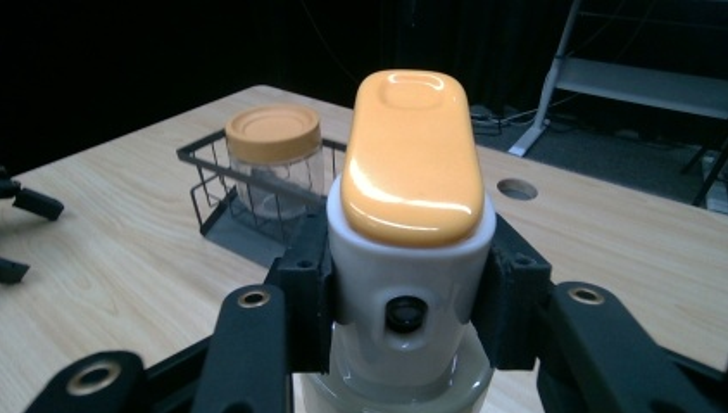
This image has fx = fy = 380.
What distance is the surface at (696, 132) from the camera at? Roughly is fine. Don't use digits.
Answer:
One hundred eighty-four centimetres
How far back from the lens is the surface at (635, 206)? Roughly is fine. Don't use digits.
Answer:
Forty-five centimetres
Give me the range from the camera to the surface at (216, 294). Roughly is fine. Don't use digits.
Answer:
Thirty-four centimetres
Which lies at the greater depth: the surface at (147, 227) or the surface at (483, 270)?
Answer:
The surface at (147, 227)
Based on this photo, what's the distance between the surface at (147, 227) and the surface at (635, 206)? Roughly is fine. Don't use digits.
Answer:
Fifty-seven centimetres
